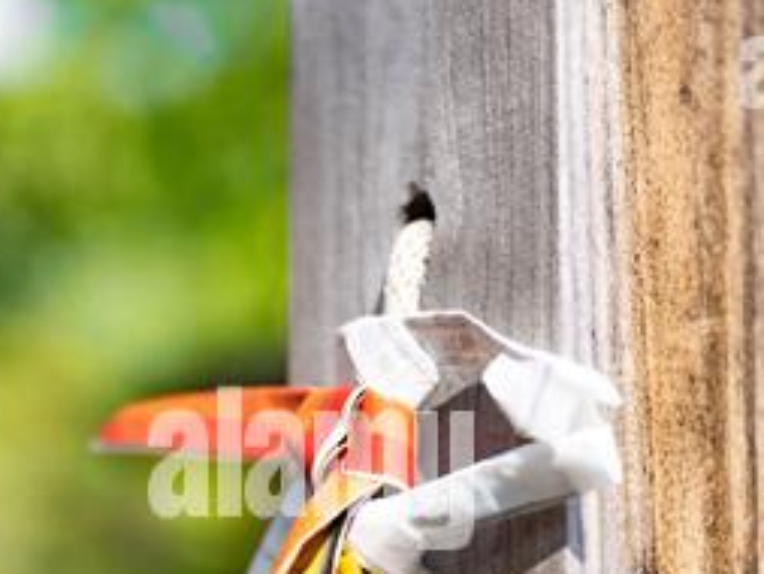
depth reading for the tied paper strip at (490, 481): 18 inches
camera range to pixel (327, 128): 21 inches
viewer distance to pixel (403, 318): 19 inches
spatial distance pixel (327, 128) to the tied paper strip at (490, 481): 4 inches
